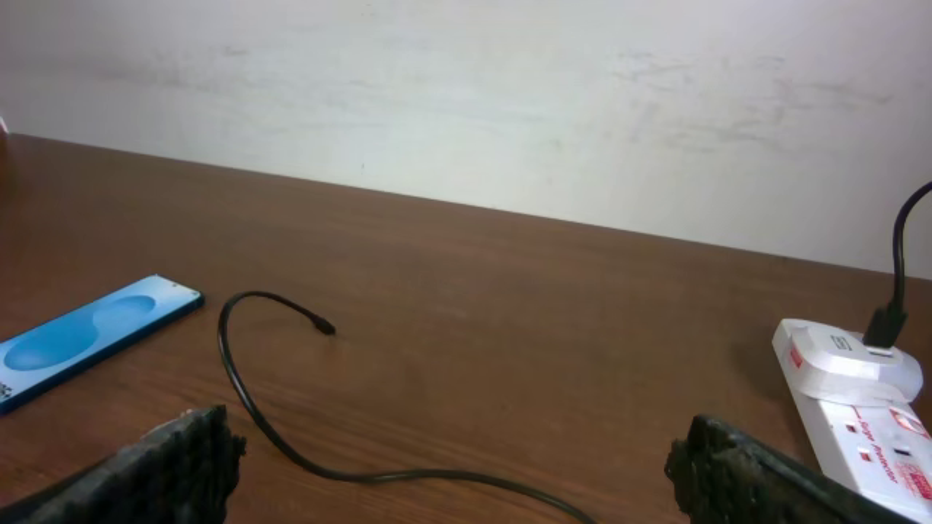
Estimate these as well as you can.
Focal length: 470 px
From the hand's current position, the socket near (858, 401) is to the right.
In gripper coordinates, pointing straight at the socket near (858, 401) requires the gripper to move down.
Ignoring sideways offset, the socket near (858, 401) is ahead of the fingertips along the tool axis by 17 centimetres.
